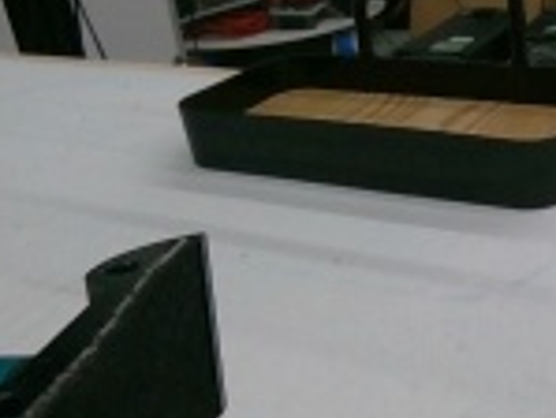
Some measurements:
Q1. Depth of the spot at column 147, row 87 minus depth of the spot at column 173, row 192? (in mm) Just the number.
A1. 175

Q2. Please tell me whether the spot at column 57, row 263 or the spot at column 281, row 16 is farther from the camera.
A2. spot at column 281, row 16

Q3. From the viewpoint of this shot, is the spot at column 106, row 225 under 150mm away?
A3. No.

